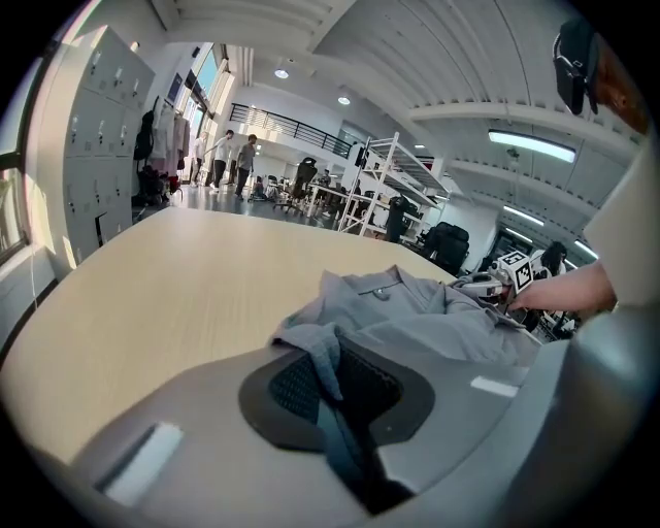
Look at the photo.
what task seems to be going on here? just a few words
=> handling or folding a shirt on a table
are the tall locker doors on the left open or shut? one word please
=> shut
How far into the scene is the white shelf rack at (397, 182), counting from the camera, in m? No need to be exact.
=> 2.0
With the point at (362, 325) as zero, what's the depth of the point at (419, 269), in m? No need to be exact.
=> 0.3
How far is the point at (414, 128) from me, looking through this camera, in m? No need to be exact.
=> 2.1
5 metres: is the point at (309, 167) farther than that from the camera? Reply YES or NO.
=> NO.
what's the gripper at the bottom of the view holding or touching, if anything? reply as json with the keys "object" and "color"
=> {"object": "shirt", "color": "grey"}
